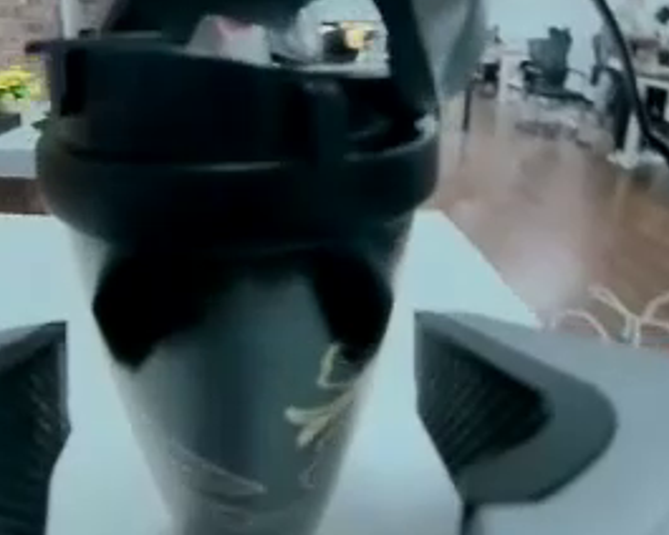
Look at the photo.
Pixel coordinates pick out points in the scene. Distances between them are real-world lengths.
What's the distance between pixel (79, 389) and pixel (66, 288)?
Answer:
Around 128 millimetres
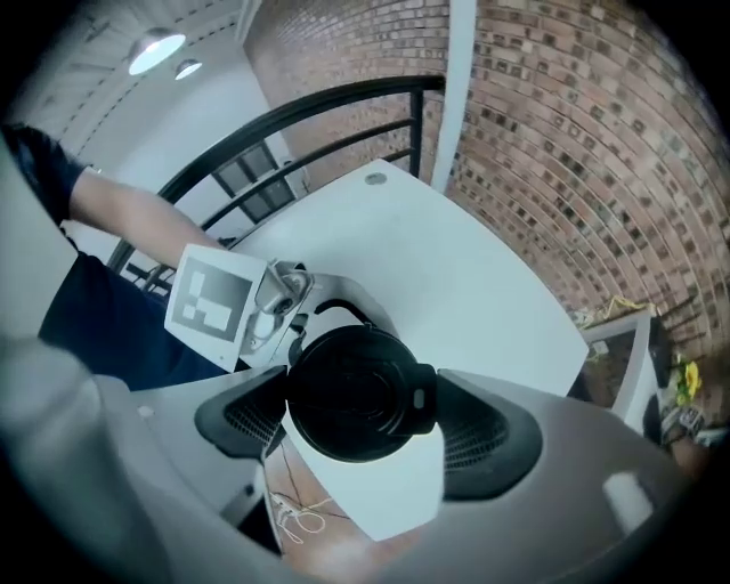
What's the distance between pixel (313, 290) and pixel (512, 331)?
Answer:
Around 380 millimetres
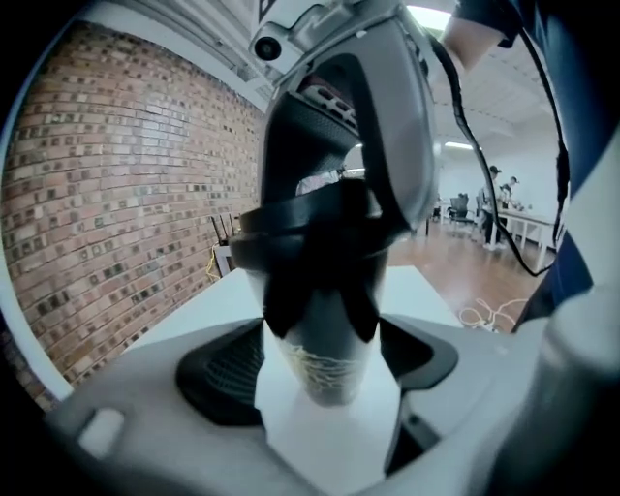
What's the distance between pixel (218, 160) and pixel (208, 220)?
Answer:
Around 553 millimetres
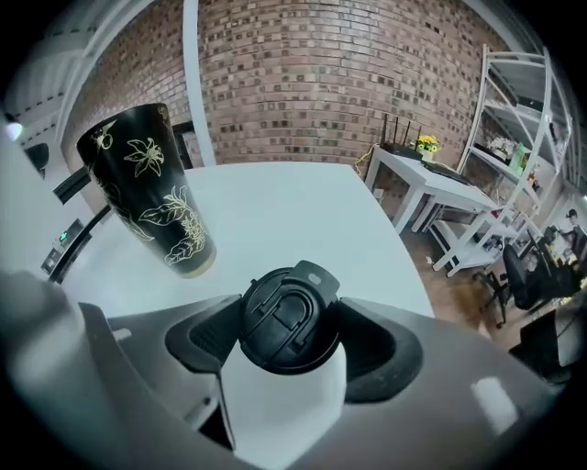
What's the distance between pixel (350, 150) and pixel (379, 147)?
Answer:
Around 212 millimetres
